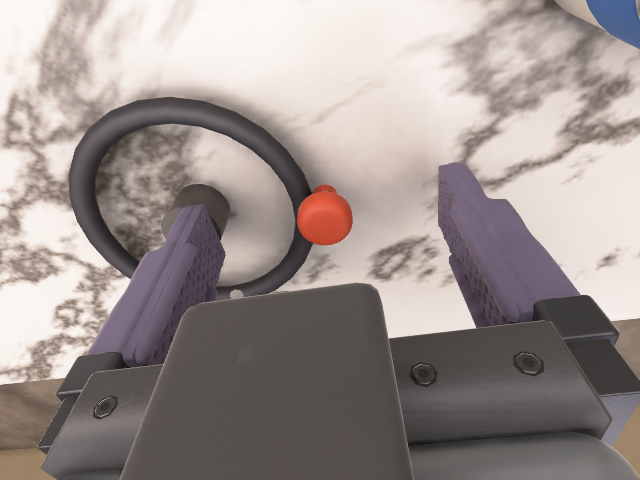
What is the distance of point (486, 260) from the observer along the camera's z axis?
0.328 feet

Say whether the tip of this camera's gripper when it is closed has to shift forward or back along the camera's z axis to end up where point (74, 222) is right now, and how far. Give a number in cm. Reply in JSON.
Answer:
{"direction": "forward", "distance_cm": 2.9}

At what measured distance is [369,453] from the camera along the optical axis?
37mm

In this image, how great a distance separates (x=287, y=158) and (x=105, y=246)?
0.326ft

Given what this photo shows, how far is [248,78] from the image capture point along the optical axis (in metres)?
0.14

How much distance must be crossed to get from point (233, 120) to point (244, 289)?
0.09 meters

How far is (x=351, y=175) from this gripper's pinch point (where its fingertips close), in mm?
25

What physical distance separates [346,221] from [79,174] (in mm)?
111

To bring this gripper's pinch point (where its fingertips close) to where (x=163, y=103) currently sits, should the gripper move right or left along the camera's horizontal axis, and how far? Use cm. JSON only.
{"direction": "left", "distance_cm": 5.9}

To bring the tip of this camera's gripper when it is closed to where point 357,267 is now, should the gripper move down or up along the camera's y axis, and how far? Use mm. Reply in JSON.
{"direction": "down", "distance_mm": 26}

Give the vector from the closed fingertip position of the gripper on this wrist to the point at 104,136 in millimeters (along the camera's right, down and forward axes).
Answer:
(-84, -28, -15)

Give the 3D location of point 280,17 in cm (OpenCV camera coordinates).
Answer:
(-1.4, -7.9, 13.2)

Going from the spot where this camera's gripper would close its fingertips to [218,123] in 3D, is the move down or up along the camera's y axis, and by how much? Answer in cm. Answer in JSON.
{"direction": "up", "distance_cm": 3.2}

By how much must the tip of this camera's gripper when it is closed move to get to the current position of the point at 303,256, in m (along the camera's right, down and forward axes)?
(-0.009, 0.019, 0.021)

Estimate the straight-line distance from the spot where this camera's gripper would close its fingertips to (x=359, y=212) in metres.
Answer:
0.03

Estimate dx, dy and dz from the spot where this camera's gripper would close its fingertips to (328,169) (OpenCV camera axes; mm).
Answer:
(2, -20, 10)

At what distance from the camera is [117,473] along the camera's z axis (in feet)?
0.21

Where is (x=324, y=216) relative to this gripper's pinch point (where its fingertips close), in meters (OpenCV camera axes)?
(0.000, 0.002, -0.016)

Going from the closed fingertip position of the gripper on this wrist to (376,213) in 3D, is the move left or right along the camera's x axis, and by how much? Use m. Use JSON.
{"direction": "right", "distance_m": 0.026}

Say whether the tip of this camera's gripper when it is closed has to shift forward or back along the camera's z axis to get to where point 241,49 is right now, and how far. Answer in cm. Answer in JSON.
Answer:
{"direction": "back", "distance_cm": 1.9}
